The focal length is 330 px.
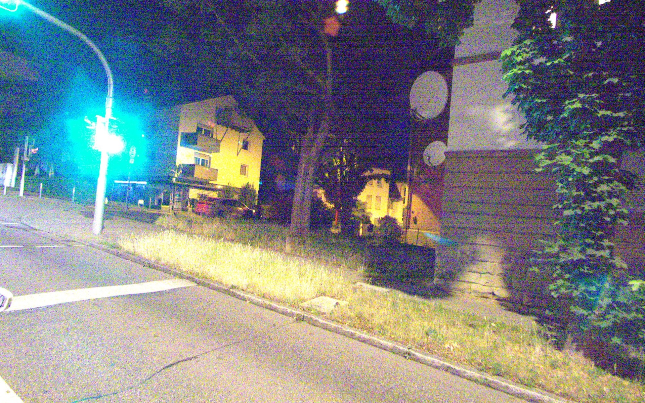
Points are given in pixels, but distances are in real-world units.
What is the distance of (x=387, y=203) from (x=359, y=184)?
72.0 feet

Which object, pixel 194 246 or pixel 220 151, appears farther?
pixel 220 151

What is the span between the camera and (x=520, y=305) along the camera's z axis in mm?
6479

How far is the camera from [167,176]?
29.8 metres

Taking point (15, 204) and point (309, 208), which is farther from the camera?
point (15, 204)

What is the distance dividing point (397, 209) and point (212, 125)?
82.2ft

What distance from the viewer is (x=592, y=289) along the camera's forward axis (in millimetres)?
3682

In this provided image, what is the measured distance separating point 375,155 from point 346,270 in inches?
591

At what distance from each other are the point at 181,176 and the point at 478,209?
2795 centimetres

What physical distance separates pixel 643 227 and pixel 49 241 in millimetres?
11976

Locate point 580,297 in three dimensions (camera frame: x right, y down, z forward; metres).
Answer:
(2.94, 0.96, 3.80)

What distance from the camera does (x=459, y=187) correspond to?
283 inches

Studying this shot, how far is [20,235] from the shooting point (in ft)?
26.7

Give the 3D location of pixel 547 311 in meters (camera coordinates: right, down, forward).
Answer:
(4.20, 1.83, 6.23)

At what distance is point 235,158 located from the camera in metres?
35.0

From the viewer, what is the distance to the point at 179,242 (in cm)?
778

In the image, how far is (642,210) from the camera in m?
5.79

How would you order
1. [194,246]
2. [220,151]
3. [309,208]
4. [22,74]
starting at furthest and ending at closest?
[220,151] → [22,74] → [309,208] → [194,246]

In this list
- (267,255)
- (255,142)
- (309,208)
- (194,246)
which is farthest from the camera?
(255,142)

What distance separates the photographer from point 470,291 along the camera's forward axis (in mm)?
6924

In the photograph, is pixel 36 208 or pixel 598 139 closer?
pixel 598 139

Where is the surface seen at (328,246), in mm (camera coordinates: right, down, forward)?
(139, 1169, 11232)

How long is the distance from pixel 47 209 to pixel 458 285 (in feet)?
54.5
